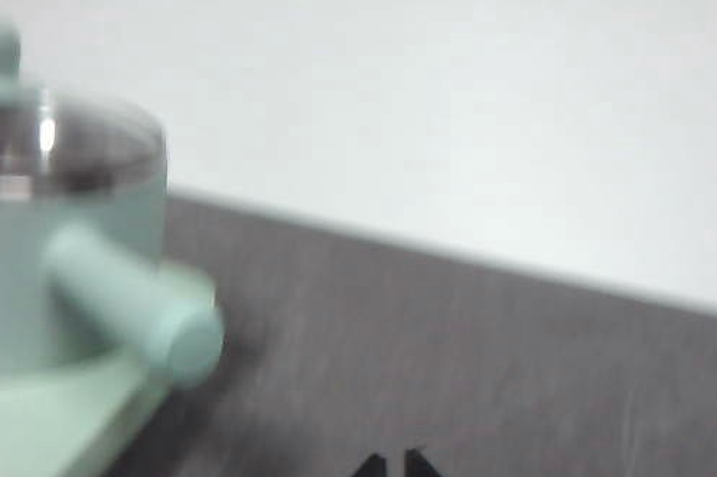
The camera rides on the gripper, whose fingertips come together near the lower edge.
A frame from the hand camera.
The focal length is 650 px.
Which direction, left or right, aligns the end effector with the pot at column 22, row 271?
[1] left
[2] right
Answer: [1] left
What is the depth value of the pot at column 22, row 271?
[1] 263 millimetres
[2] 117 millimetres
[3] 78 millimetres
[4] 175 millimetres
Answer: [1] 263 millimetres
